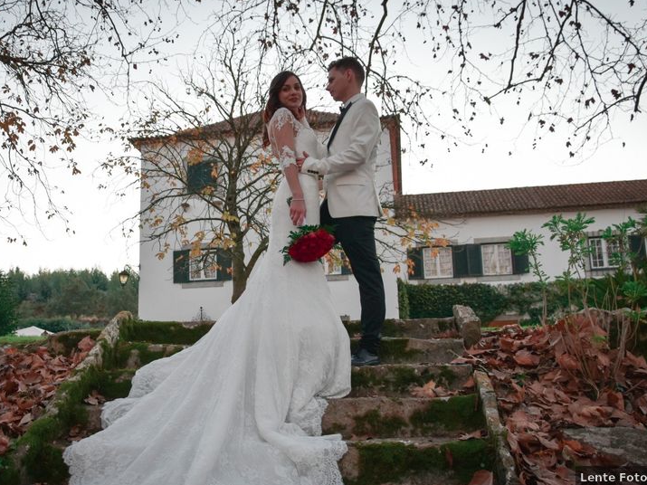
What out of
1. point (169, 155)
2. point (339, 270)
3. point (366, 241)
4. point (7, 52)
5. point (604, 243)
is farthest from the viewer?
point (604, 243)

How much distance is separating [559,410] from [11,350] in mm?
4926

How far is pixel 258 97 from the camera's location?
1198 cm

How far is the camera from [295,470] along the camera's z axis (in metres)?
2.96

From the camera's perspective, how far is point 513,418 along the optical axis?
11.3 ft

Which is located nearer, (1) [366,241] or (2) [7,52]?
(1) [366,241]

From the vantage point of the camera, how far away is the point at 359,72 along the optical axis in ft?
14.1

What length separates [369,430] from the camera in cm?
351

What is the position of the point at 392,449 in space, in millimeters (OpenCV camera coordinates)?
(389, 1178, 3141)

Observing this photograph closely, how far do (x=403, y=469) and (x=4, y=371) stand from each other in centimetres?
366

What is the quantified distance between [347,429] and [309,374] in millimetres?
422

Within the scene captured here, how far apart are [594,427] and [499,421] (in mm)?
660

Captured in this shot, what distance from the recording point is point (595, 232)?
2372 centimetres

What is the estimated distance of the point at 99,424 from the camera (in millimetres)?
3669

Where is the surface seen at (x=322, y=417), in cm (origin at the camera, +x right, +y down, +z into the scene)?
(-1, 113, 354)

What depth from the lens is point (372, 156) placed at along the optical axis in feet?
14.0

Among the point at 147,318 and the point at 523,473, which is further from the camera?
the point at 147,318

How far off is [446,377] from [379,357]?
0.68m

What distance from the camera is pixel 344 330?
385cm

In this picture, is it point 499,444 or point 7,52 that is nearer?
point 499,444

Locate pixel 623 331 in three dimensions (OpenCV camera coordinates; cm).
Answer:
(215, 64, 407)

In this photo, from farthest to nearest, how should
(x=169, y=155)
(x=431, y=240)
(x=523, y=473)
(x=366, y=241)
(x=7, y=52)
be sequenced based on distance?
(x=169, y=155) > (x=431, y=240) > (x=7, y=52) > (x=366, y=241) > (x=523, y=473)

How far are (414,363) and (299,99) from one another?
2287 mm
